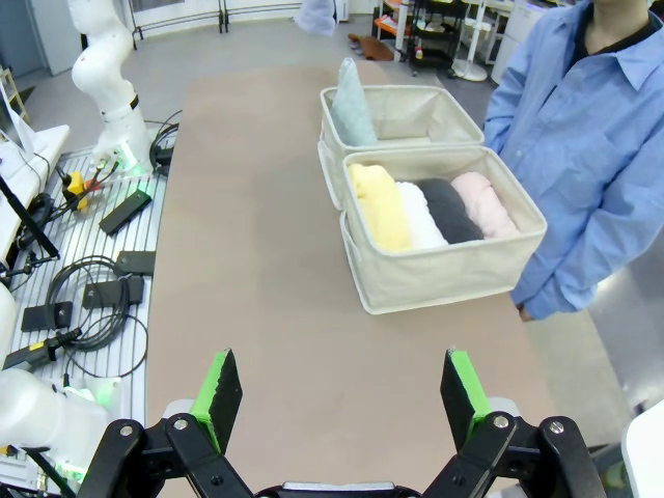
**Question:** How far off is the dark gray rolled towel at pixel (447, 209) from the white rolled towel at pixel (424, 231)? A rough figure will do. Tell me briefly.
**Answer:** Approximately 8 centimetres.

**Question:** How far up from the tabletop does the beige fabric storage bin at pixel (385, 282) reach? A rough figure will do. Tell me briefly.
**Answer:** It's 14 centimetres tall.

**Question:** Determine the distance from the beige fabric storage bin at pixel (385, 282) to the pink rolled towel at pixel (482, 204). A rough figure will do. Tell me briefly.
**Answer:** Around 24 centimetres, point to point.

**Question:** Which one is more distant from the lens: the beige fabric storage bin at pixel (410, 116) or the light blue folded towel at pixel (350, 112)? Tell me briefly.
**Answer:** That would be the beige fabric storage bin.

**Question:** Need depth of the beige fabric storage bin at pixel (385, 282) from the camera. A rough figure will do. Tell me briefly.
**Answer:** Around 51 centimetres.

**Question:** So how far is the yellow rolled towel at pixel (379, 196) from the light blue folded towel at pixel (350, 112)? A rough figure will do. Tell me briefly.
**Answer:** Close to 22 centimetres.

